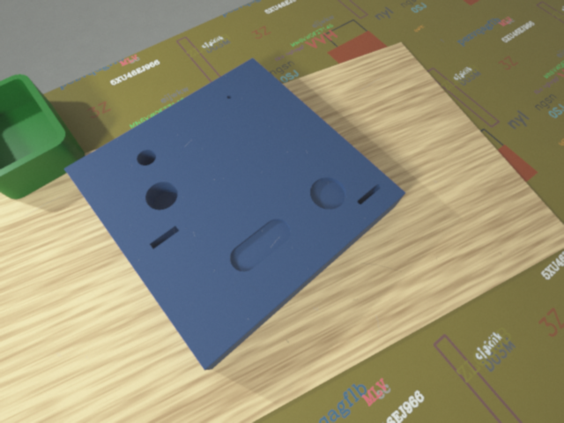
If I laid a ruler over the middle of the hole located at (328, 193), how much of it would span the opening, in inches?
1
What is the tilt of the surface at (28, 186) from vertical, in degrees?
0
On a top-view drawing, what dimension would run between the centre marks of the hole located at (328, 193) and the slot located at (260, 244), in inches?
3
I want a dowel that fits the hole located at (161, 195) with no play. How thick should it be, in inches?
1
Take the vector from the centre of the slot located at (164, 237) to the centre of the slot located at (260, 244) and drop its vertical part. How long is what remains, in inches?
3
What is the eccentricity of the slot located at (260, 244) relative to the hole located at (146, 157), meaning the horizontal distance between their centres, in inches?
5
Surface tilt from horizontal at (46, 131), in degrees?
0
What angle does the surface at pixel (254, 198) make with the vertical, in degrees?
90
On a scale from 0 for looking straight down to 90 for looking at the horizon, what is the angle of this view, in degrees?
25
